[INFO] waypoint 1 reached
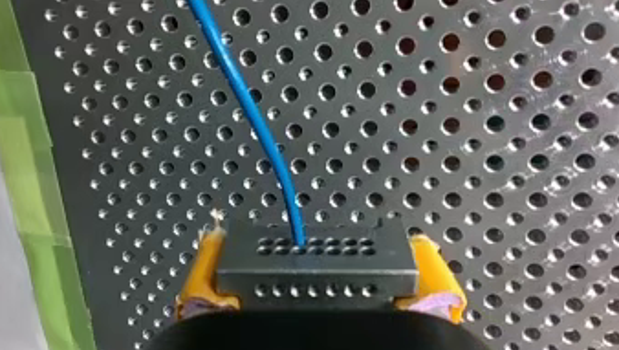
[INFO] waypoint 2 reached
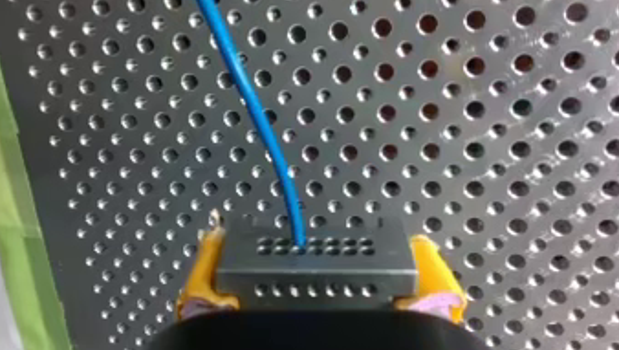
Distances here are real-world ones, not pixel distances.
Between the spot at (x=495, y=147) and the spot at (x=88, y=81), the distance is 21.4 centimetres.
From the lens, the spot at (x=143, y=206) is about 32.1 centimetres away.
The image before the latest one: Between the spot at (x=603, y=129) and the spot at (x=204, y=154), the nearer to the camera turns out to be the spot at (x=603, y=129).
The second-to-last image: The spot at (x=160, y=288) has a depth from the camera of 35.7 centimetres.
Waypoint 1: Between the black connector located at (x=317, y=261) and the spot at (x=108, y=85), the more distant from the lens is the spot at (x=108, y=85).
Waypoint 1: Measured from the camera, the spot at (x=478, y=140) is 27.1 centimetres away.
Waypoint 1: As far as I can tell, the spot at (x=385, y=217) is 29.9 centimetres from the camera.
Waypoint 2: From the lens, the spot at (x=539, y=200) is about 26.6 centimetres away.
